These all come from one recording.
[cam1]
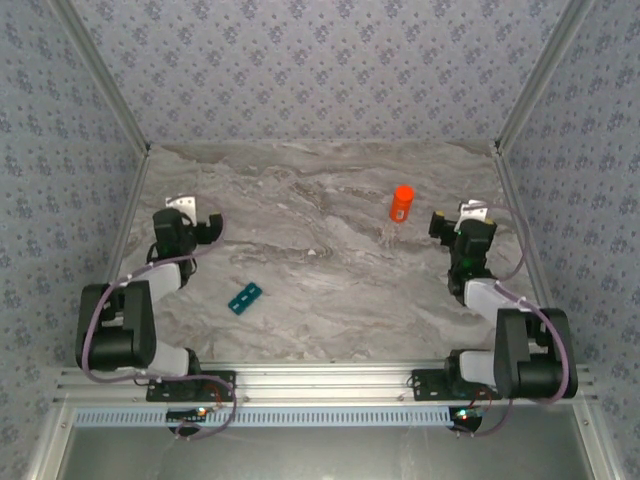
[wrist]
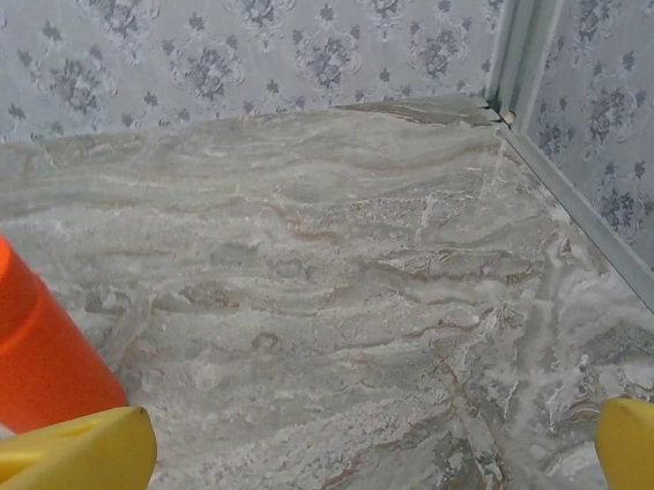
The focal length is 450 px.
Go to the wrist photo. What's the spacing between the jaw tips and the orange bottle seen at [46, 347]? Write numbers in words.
one hundred forty-two millimetres
